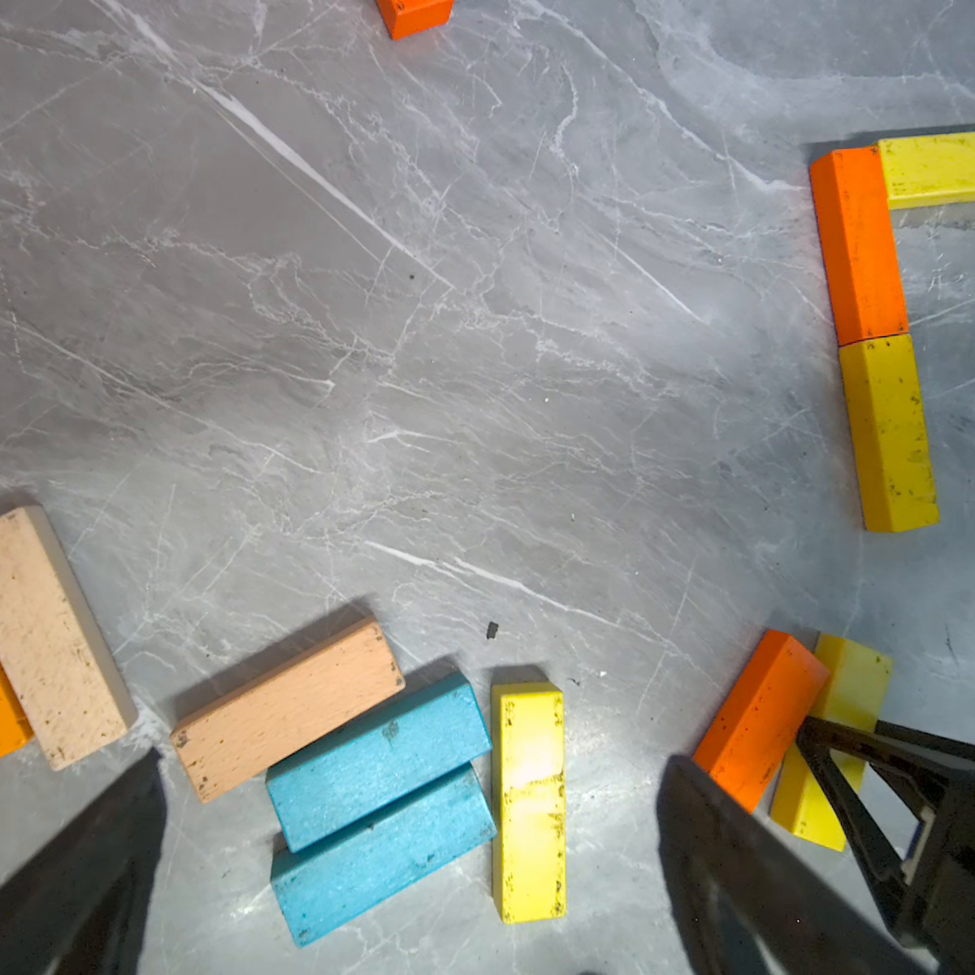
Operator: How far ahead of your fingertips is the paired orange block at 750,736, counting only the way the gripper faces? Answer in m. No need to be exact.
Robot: 0.11 m
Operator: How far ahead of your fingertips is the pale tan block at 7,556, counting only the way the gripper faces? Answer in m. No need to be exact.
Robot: 0.10 m
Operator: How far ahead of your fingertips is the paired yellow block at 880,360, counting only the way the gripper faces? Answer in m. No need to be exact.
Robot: 0.20 m
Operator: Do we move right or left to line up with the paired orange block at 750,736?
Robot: Right
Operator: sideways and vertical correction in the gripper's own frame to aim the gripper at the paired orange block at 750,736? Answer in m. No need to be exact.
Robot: Right 0.15 m; down 0.13 m
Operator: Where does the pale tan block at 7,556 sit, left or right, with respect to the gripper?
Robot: Left
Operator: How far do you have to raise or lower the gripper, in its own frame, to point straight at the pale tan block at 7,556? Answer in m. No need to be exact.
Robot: Down 0.03 m
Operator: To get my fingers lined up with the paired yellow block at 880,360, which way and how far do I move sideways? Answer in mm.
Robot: Right 230 mm
